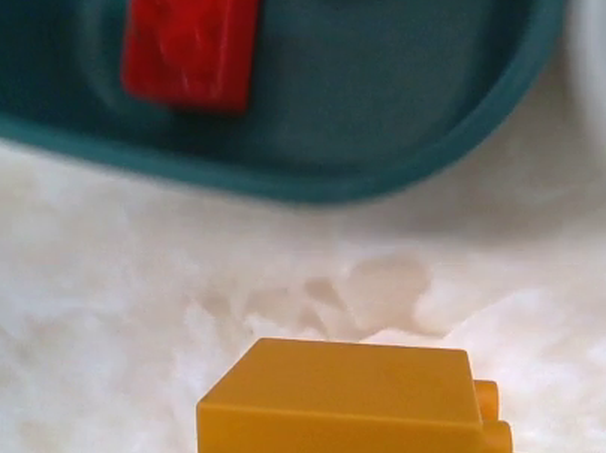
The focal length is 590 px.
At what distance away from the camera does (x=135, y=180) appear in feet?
0.680

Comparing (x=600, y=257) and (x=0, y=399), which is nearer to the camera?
(x=600, y=257)

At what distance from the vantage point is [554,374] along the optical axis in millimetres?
167

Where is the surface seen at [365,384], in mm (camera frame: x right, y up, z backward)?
(9, -23, -83)

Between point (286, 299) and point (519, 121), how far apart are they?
0.297 feet

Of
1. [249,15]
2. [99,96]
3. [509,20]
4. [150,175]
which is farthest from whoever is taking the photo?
[99,96]

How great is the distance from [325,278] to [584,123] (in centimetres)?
9.1

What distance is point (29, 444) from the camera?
0.708ft

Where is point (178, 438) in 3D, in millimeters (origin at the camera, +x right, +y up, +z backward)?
(-42, -73, -200)

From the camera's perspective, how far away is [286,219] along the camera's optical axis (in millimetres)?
192

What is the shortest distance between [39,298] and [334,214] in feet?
0.368

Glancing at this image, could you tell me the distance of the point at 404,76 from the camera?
180mm

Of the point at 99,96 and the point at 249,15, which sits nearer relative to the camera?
the point at 249,15

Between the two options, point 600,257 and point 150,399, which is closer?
point 600,257

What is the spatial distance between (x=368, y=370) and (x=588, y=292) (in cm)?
10.7

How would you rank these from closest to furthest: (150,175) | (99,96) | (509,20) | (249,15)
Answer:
1. (150,175)
2. (509,20)
3. (249,15)
4. (99,96)

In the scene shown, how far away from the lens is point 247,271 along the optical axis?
0.195 meters

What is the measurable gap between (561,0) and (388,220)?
0.286 feet

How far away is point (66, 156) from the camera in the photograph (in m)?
0.138

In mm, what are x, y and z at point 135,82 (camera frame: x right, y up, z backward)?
(-49, 42, -180)

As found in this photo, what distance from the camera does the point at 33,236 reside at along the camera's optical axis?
21.8 cm

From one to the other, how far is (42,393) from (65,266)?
0.047 m

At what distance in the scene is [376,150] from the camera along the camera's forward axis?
18.1 cm
